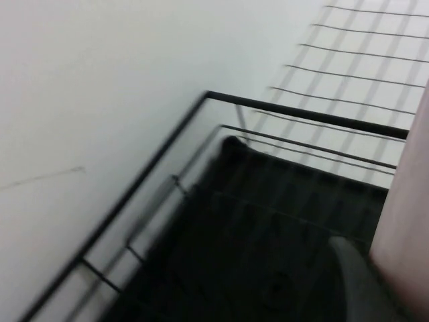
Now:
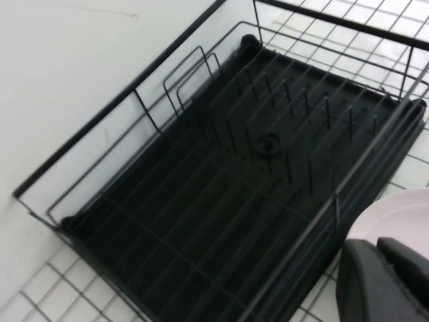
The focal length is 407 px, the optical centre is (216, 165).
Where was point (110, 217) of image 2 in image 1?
out of view
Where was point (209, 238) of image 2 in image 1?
out of view
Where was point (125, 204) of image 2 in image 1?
out of view
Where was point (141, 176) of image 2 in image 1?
out of view
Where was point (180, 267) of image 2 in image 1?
out of view
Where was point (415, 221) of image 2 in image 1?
out of view
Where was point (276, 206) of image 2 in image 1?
out of view
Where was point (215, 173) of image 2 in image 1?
out of view
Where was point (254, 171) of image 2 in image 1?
out of view
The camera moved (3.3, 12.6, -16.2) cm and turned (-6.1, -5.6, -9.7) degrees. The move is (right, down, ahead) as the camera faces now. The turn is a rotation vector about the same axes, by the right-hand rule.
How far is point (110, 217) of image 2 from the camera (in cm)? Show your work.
Match in image 1: out of view, so can't triangulate
Depth by eye ≈ 57.7 cm
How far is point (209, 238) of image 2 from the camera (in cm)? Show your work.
Match in image 1: out of view, so can't triangulate
Depth by eye ≈ 52.4 cm
